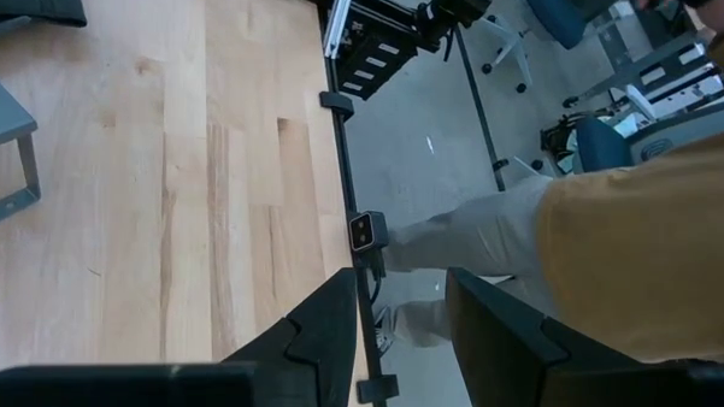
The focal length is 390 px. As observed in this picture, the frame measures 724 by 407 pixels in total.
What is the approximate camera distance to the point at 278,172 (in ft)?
1.668

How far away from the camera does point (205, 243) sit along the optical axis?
420 mm

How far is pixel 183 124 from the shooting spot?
45.9 centimetres

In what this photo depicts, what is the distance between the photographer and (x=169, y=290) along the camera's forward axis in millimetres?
383

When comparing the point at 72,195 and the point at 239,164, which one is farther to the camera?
the point at 239,164

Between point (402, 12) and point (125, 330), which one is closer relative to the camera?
point (125, 330)

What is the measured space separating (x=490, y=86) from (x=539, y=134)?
0.573 m

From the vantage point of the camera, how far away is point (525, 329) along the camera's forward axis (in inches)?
2.69

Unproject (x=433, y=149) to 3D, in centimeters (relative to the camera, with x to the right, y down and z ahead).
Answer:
(40.9, -30.8, 225.7)

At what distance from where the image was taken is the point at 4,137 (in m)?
0.243

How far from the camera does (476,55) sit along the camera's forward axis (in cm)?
304.7

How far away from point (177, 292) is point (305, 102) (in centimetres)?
32.3

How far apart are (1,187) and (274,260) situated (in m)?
0.257

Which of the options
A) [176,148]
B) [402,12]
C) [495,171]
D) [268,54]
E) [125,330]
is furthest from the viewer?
[495,171]

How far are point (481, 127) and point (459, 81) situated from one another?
1.200 ft

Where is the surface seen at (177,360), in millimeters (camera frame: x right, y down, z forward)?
(-175, 149, 365)

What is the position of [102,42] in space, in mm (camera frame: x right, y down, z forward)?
(-292, -181, 441)

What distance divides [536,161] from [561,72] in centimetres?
152.5

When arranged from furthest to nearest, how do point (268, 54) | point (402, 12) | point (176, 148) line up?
1. point (402, 12)
2. point (268, 54)
3. point (176, 148)

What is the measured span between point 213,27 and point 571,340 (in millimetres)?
593

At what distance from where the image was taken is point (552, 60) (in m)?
3.872

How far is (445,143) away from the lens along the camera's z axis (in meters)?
2.352
